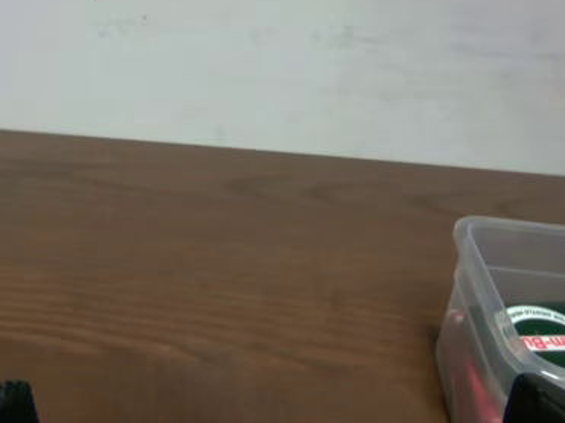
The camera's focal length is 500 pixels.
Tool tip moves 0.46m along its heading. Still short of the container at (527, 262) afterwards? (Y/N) N.
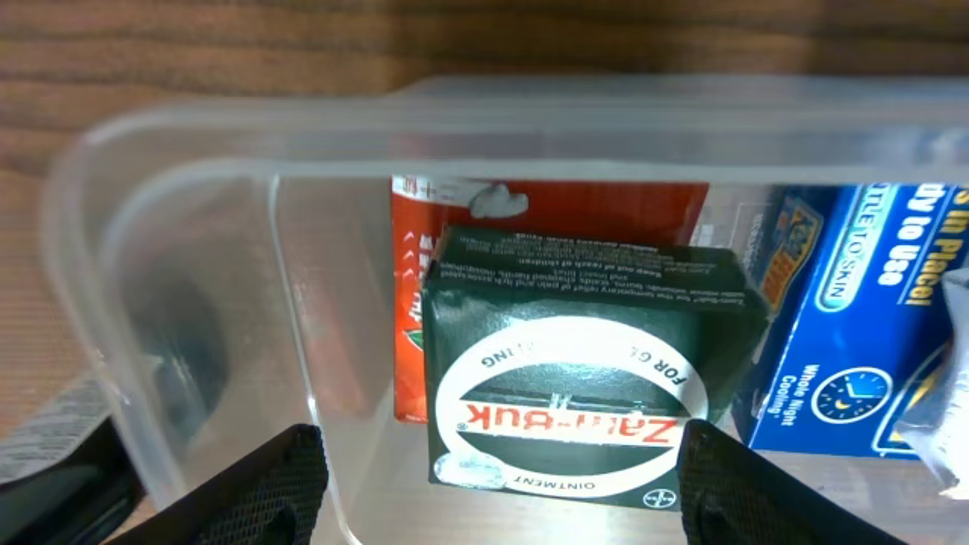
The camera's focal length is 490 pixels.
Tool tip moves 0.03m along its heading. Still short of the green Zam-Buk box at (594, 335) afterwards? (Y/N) N.
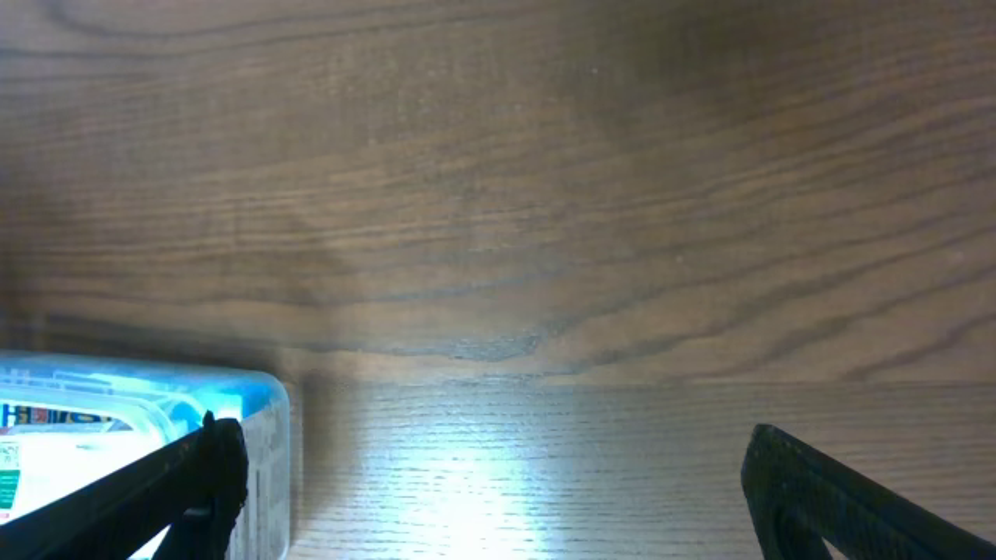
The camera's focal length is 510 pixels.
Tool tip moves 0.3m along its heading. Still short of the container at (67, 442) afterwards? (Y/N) N.
